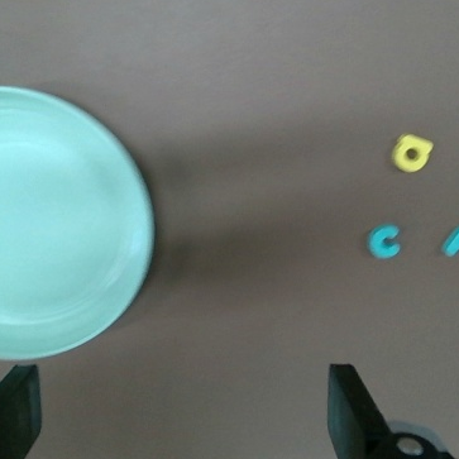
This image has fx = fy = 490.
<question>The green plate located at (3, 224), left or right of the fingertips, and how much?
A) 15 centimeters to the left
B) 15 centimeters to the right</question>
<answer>A</answer>
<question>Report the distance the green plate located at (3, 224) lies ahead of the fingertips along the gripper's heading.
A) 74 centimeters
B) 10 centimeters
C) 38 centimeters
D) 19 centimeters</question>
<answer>D</answer>
